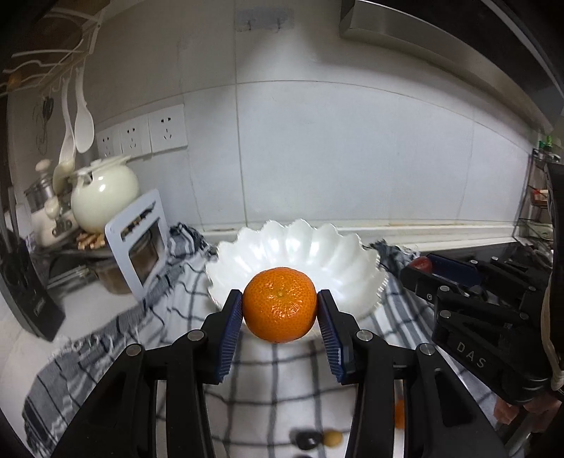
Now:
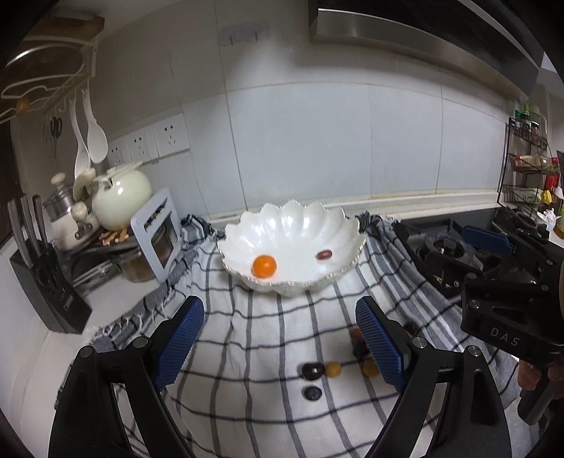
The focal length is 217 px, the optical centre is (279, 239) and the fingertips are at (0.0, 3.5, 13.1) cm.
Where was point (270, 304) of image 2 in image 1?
[264, 348]
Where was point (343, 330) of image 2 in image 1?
[349, 390]
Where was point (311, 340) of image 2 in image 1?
[310, 400]
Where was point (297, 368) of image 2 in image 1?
[289, 433]
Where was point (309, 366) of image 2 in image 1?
[305, 436]
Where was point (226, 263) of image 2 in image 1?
[211, 291]
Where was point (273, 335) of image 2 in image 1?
[263, 389]
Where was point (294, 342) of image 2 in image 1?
[288, 401]
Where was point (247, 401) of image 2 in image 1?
out of view
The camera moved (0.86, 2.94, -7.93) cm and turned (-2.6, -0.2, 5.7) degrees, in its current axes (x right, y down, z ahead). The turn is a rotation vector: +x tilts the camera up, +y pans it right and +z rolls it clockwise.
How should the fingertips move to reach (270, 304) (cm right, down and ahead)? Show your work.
Match in image 1: (264, 348)
Lens distortion: too large to triangulate
Estimated depth ≈ 36.4 cm
Right of the camera ≈ -1.5 cm
Down from the camera ≈ 11.2 cm
Offset = (right, down, depth) - fingertips = (-1.5, 11.2, 36.4) - (0.0, 3.5, 13.1) = (-1.5, 7.7, 23.3) cm
Would the fingertips close on that exact spot? no
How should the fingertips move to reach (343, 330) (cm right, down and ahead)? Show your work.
Match in image 1: (349, 390)
Lens distortion: too large to triangulate
Estimated depth ≈ 30.1 cm
Right of the camera ≈ 9.7 cm
Down from the camera ≈ 14.0 cm
Offset = (right, down, depth) - fingertips = (9.7, 14.0, 30.1) - (0.0, 3.5, 13.1) = (9.7, 10.5, 17.0) cm
Would the fingertips close on that exact spot? no
